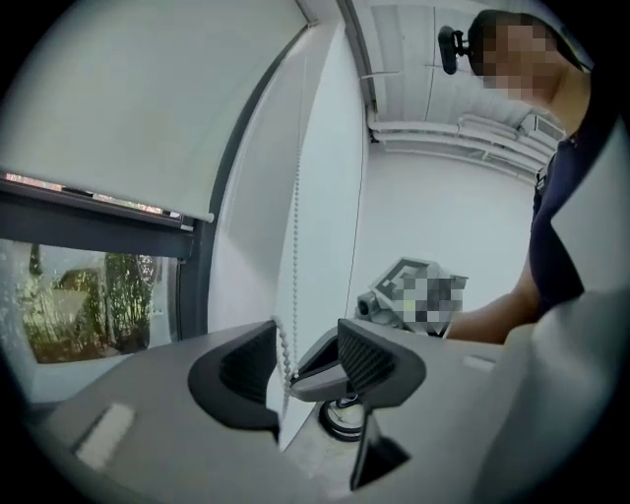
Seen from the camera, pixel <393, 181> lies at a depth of 151.4 centimetres.
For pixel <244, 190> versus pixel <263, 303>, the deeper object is pixel <244, 190>.
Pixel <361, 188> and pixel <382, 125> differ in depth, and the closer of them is pixel <361, 188>.
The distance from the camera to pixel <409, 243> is 138.7 centimetres.
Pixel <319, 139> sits 32.2 centimetres from the camera.
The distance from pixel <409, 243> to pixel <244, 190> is 159.3 centimetres.
